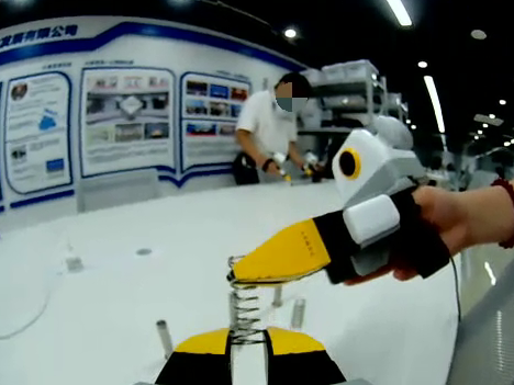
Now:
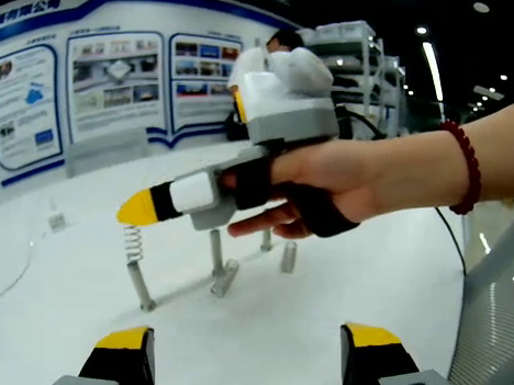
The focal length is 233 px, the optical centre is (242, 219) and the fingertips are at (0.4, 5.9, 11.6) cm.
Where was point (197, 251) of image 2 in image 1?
[216, 308]
